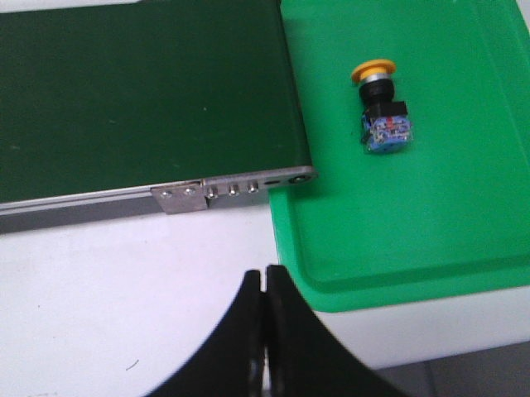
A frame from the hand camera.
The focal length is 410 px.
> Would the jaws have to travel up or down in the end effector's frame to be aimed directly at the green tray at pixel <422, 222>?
down
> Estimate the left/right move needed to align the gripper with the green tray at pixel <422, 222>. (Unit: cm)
right by 13 cm
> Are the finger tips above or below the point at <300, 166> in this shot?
below
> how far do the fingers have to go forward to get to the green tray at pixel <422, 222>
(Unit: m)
approx. 0.21 m
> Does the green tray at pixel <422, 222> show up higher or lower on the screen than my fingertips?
higher
